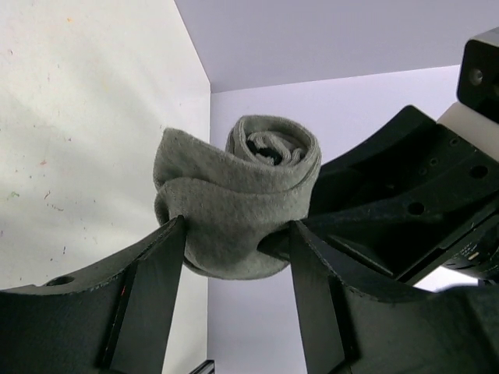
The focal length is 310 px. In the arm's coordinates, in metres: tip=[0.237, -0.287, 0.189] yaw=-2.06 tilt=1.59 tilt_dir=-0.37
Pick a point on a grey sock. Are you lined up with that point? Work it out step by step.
Grey sock: pixel (236, 195)
Going straight down, the gripper lands at: (236, 225)
Offset right in the image ~ -0.026 m
Offset up in the image ~ -0.006 m, after correcting for the viewing angle (in raw pixels, the point is above the landing spot)
Image right, in the arm's axes = (cos(yaw), sin(yaw)) = (cos(-2.06), sin(-2.06)) = (-0.470, -0.883)
Image up, in the arm's axes = (-sin(yaw), cos(yaw)) = (0.883, -0.470)
Move = offset right * image right + offset up * image up = -0.026 * (-0.470, -0.883) + (-0.006) * (0.883, -0.470) = (0.007, 0.026) m
Goal = tip + move = (0.237, -0.287) + (0.007, 0.026) = (0.244, -0.261) m
Distance to move = sqrt(0.007**2 + 0.026**2) = 0.027 m
Lined up (within 0.02 m)? 0.027 >= 0.02, so no
